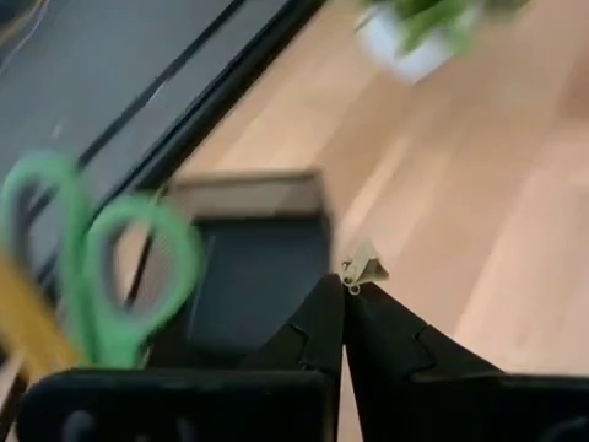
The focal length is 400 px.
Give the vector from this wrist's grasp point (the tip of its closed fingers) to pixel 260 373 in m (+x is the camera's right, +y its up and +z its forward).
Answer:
(-0.014, 0.006, -0.073)

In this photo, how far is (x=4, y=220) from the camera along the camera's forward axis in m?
0.141

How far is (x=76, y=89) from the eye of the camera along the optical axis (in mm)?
2026

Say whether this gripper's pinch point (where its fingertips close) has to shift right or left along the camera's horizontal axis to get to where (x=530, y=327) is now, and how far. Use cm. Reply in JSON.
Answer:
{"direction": "right", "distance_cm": 12.0}

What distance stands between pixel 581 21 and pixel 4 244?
0.434 meters

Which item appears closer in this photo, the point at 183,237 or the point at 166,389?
the point at 166,389

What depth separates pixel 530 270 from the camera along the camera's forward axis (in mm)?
233

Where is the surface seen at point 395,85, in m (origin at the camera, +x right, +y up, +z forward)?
(0.086, 0.115, 0.337)

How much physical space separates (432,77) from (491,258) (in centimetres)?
17.0

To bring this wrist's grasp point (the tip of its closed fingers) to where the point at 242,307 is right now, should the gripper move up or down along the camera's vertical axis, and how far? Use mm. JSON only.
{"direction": "down", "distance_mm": 35}

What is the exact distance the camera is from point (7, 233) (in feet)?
0.463

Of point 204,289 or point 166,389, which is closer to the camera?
point 166,389

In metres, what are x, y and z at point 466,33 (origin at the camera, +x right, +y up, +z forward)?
(0.104, 0.113, 0.238)

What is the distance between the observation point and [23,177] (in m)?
0.135

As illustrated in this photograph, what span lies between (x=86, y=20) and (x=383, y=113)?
269.8 centimetres

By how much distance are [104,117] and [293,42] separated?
173.5cm

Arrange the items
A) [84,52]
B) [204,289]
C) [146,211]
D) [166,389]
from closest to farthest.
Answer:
[166,389]
[146,211]
[204,289]
[84,52]

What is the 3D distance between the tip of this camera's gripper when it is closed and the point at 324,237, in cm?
15.8

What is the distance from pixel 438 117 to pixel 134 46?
222.6 centimetres

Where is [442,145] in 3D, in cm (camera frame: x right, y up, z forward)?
(11.0, 5.6, 29.4)

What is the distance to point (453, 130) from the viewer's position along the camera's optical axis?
0.300 meters

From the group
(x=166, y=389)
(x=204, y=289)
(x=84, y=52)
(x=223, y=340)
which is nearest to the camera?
(x=166, y=389)

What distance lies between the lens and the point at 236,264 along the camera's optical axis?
0.272 metres

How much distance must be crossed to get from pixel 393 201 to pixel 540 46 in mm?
196

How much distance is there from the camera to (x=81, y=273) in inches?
5.61

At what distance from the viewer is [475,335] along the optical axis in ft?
0.724

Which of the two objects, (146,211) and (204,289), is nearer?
(146,211)
